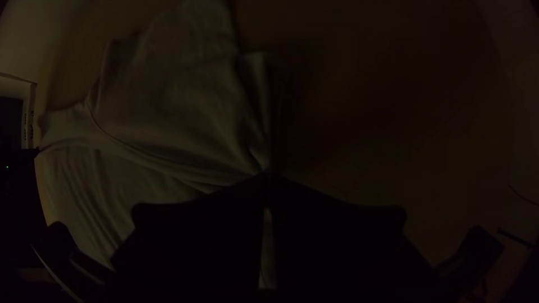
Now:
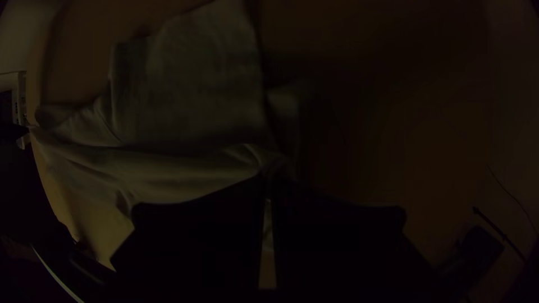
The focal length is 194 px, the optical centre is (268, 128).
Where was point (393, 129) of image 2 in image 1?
[394, 122]
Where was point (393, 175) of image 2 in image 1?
[403, 182]
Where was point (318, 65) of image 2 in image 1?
[296, 55]
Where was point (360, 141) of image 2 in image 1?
[355, 137]
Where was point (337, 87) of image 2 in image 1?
[318, 76]
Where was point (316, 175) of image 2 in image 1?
[303, 184]
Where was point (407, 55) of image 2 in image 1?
[395, 39]
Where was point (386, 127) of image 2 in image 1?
[385, 119]
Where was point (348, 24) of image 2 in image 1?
[326, 15]
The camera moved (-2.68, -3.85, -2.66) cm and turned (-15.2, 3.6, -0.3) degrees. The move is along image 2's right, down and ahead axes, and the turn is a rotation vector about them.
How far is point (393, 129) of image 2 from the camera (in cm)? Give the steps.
In image 1: (394, 122)
Lens distortion: too large to triangulate
Depth: about 15.0 cm
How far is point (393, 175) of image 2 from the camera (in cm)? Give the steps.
In image 1: (403, 182)
Lens distortion: too large to triangulate
Depth: about 16.0 cm
